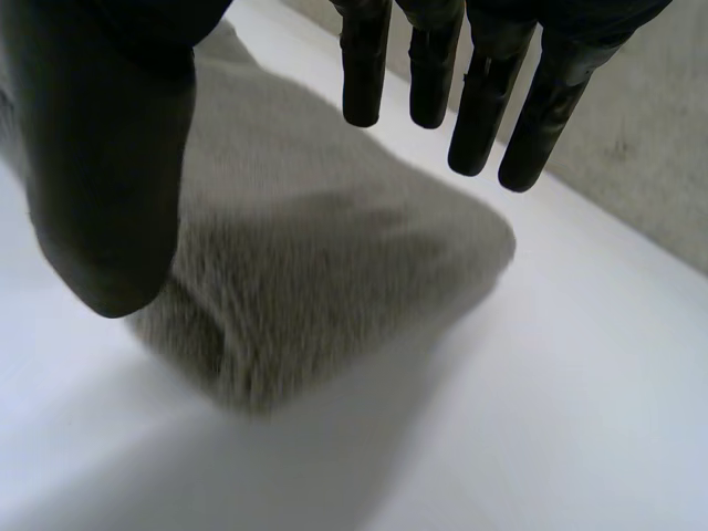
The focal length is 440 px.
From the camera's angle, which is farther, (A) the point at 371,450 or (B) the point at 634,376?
(B) the point at 634,376

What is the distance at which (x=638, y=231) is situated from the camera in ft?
1.840

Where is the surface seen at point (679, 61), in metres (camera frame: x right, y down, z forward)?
(0.379, -0.231, 0.497)

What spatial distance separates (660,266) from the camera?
500mm

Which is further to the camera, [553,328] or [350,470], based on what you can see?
[553,328]

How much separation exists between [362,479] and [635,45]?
581 millimetres

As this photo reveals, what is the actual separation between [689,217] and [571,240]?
19.2cm

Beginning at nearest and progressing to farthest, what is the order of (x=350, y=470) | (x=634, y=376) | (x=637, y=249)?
(x=350, y=470) → (x=634, y=376) → (x=637, y=249)

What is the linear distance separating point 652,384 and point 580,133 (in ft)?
1.179

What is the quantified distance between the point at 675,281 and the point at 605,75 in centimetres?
26.6

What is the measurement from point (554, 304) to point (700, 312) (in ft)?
0.672

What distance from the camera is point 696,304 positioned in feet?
1.518

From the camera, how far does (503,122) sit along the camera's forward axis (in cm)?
62.6

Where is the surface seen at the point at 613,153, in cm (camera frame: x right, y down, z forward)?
(34.0, -14.0, 55.8)

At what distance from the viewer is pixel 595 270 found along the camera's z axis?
1.440 feet

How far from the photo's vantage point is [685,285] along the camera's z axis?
487 mm

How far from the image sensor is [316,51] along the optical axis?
0.652 m

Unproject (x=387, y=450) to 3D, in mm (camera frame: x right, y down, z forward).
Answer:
(21, 104, 239)

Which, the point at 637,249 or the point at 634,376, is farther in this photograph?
the point at 637,249

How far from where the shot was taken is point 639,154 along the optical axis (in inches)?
21.34

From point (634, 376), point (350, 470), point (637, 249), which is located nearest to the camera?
point (350, 470)

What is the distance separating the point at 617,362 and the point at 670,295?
0.168 m

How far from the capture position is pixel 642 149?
53.9 cm
